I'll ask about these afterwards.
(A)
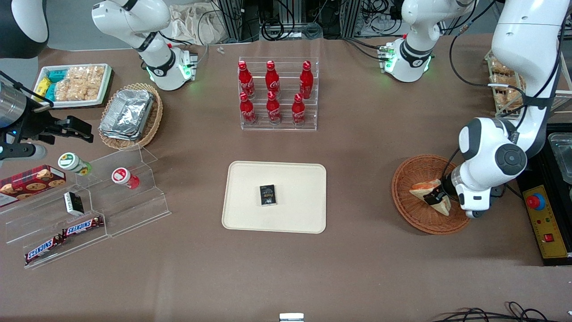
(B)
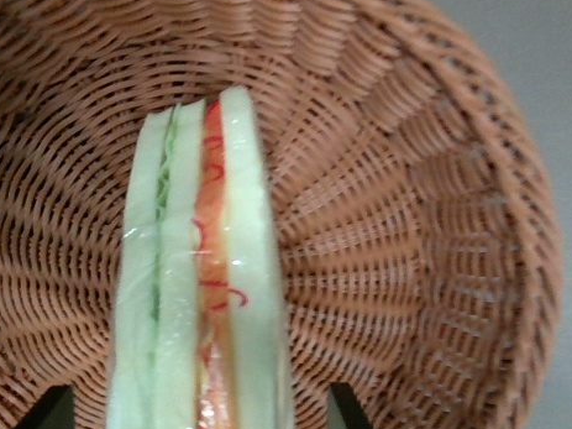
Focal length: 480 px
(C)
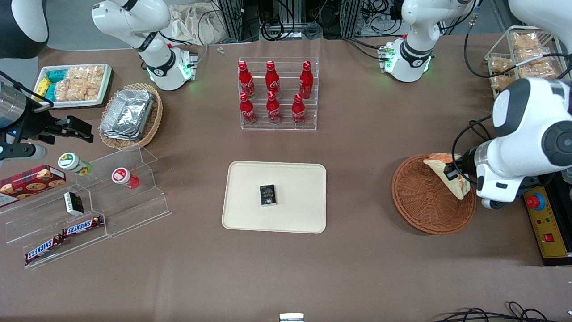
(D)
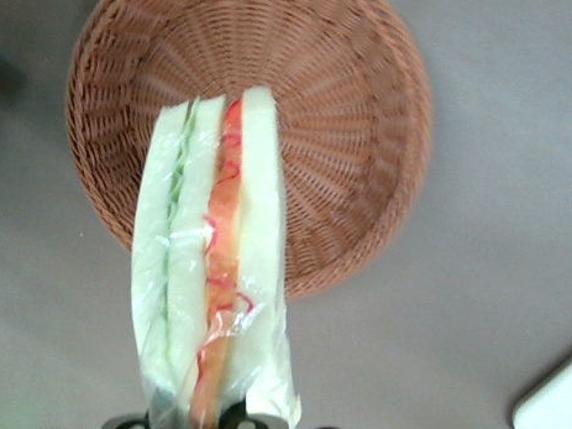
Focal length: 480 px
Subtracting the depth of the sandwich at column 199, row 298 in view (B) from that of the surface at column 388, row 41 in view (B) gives 2.7 cm.
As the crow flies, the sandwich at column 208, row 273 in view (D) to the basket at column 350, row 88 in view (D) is 29.5 cm.
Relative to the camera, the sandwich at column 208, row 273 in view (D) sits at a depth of 13.2 cm.
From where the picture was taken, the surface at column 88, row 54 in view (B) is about 19.8 cm away.
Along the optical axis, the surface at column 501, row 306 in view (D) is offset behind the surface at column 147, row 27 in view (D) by 7.5 cm.
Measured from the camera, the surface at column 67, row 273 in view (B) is 22.3 cm away.
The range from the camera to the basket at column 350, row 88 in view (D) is 39.1 cm.
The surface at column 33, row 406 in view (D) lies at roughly 57.5 cm from the camera.
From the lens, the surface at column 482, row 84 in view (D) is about 39.3 cm away.
